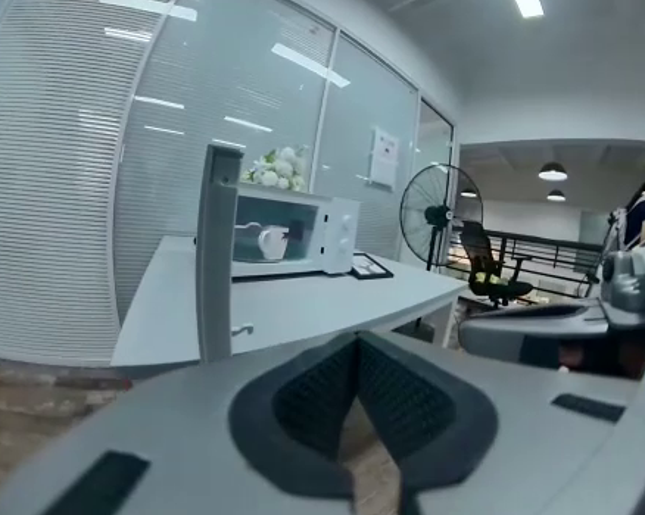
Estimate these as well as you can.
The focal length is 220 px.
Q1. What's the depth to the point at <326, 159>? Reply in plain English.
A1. Maybe 4.6 feet.

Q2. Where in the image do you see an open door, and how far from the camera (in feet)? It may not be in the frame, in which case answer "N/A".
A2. <221, 255>, 0.6 feet

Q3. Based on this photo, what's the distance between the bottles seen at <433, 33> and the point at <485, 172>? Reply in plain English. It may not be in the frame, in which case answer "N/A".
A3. N/A

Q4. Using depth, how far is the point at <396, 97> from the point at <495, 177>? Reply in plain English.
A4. About 9.4 feet apart.

